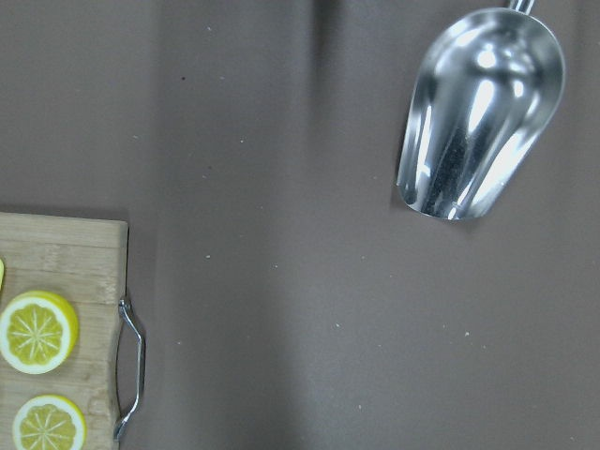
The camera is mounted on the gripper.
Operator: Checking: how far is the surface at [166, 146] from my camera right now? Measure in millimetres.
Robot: 346mm
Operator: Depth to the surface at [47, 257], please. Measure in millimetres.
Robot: 338mm
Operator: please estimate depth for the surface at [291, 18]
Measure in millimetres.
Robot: 338mm
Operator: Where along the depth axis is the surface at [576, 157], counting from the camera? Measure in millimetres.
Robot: 336mm
